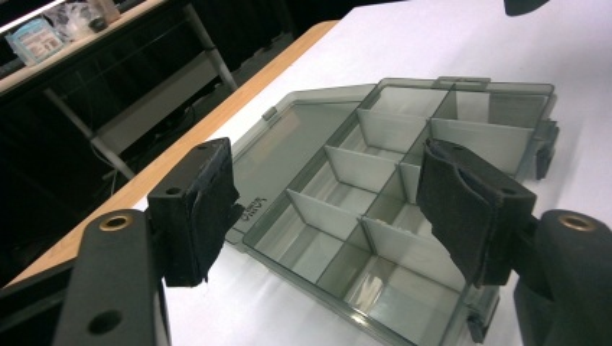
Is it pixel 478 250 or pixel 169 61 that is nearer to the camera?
pixel 478 250

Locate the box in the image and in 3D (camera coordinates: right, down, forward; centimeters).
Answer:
[403, 130], at (7.7, -3.4, 24.9)

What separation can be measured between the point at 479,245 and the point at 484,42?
359 millimetres

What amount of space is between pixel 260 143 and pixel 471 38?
0.918 feet

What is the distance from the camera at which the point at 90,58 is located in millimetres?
921

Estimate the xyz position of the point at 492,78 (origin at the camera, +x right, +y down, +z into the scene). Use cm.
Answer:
(18.2, -9.2, 30.2)

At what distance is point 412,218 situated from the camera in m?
0.219

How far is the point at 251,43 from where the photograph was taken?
7.414ft

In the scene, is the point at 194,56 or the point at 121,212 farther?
the point at 194,56

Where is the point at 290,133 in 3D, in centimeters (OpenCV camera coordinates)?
(-1.7, -4.4, 34.8)

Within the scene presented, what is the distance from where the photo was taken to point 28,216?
1.316 m

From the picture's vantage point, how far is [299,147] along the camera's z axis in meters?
0.323

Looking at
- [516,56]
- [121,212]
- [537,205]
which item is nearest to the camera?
[121,212]

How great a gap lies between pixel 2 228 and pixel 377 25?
1.758 m

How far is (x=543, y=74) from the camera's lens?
0.283m

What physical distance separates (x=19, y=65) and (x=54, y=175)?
0.576m

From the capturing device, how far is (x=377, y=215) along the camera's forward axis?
0.199 metres

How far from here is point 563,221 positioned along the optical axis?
0.068 meters
